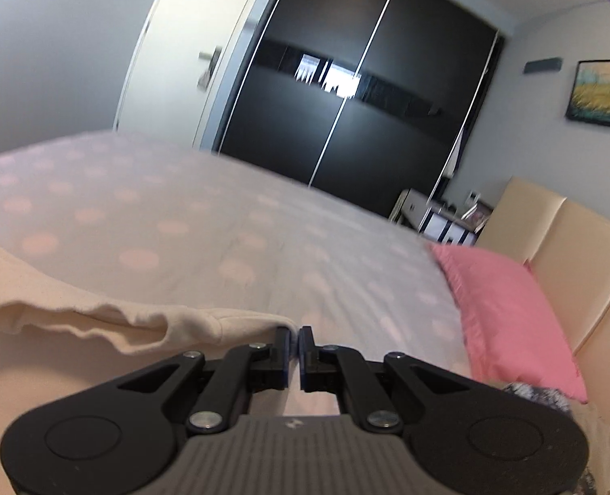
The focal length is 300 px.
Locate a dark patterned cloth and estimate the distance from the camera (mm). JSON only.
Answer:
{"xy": [535, 393], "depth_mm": 351}

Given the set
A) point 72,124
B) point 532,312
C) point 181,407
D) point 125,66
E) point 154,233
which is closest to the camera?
point 181,407

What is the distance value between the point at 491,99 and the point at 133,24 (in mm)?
2961

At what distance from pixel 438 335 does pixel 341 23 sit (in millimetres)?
2249

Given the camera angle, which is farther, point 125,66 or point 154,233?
point 125,66

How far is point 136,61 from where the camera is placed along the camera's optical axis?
6.383ft

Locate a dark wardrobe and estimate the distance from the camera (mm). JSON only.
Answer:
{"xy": [361, 122], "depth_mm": 2141}

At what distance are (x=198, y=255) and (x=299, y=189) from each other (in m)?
0.833

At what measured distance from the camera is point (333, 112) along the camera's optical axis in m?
2.130

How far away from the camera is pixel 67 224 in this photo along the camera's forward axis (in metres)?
0.449

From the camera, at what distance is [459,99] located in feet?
6.507

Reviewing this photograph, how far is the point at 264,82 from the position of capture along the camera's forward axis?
205.8cm

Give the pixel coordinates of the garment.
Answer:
[98, 307]

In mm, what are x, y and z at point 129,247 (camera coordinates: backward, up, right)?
(-481, 3, -315)

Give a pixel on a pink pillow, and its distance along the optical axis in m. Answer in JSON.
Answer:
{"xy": [511, 311], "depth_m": 0.676}

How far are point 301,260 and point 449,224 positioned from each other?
1.201 metres

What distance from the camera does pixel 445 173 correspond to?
222.2 cm

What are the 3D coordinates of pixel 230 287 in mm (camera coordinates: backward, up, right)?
(-511, -68, -129)

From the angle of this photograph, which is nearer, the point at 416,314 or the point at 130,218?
the point at 130,218

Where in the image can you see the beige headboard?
[563, 238]

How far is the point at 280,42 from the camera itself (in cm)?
192.0

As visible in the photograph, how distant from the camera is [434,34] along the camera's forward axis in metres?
1.786
